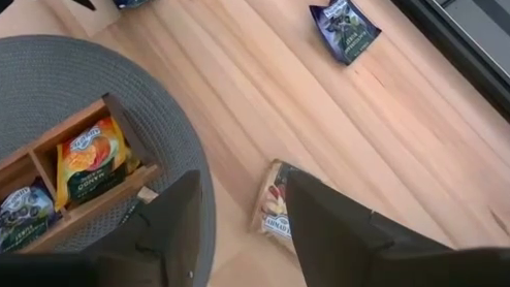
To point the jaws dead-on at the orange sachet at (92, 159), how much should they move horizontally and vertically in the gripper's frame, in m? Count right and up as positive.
-0.109, -0.062

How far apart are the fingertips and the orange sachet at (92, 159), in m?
0.193

